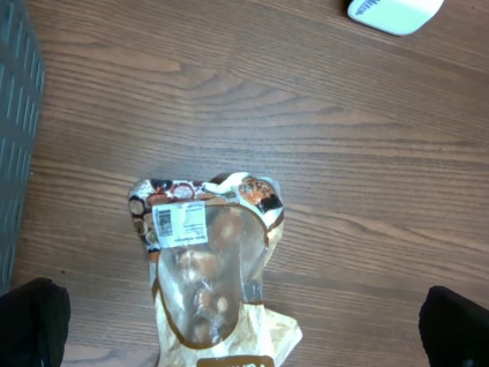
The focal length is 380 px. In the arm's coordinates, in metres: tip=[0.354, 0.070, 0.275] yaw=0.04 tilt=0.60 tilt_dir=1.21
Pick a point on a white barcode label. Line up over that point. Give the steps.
White barcode label: pixel (179, 218)
Spot straight below the gripper: (167, 231)
Offset right in the picture ≈ 0.009 m
Offset up in the picture ≈ 0.012 m
Picture right, in the arm's axes = (cos(yaw), sin(yaw)) = (cos(0.04), sin(0.04)) = (0.999, 0.040)
Picture up, in the arm's axes = (-sin(yaw), cos(yaw)) = (-0.040, 0.999)
Move = offset right * picture right + offset up * picture up = 0.009 * (0.999, 0.040) + 0.012 * (-0.040, 0.999) = (0.009, 0.012) m
Target = tip + move = (0.354, 0.070) + (0.009, 0.012) = (0.363, 0.082) m
Length of the move = sqrt(0.009^2 + 0.012^2) = 0.015 m
Lined up already (within 0.02 m)? 0.015 < 0.02, so yes
